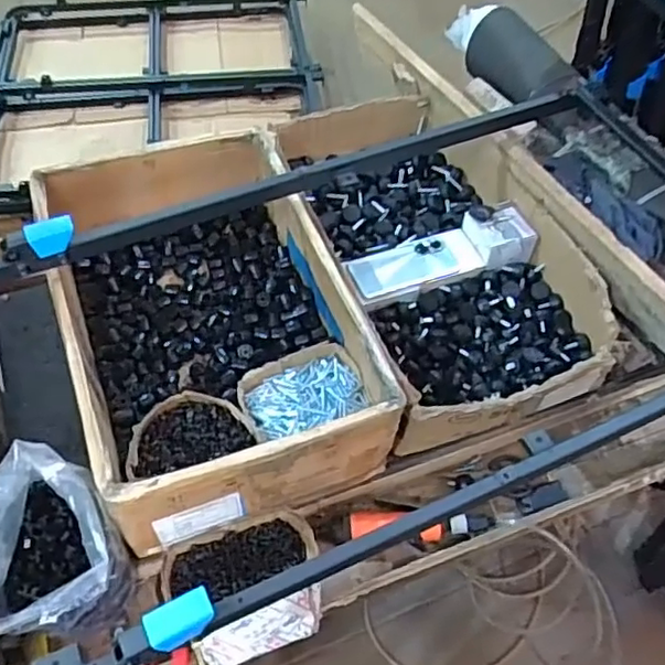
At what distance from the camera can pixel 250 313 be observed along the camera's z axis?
1006 mm

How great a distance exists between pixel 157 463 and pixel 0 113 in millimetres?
1765

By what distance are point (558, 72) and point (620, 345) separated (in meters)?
0.52

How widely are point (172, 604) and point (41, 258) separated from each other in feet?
1.48

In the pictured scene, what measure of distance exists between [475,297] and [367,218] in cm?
22.8

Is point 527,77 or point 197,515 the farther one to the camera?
point 527,77

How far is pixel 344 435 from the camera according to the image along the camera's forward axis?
763 millimetres

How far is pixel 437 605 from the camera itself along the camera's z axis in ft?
4.81

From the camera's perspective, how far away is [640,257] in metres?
0.94

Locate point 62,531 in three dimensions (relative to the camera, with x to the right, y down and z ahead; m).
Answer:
(-0.309, 0.227, 0.773)

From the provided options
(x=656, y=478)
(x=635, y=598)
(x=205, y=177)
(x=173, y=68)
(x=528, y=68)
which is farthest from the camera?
(x=173, y=68)

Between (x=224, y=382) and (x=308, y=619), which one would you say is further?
(x=224, y=382)

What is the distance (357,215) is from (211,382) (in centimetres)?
38.4

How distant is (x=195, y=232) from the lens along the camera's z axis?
3.556 feet

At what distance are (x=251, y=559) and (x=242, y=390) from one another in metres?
0.21

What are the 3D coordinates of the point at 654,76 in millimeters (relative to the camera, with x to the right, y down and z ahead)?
(593, -471, 1269)

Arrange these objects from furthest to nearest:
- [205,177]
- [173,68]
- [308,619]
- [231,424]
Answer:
1. [173,68]
2. [205,177]
3. [231,424]
4. [308,619]

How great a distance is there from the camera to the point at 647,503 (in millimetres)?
1680

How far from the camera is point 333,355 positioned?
921 mm

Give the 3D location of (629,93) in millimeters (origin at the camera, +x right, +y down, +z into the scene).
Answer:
(543, -438, 1261)

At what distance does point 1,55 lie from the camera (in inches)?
89.67

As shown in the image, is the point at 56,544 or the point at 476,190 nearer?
the point at 56,544

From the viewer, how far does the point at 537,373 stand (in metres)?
0.96
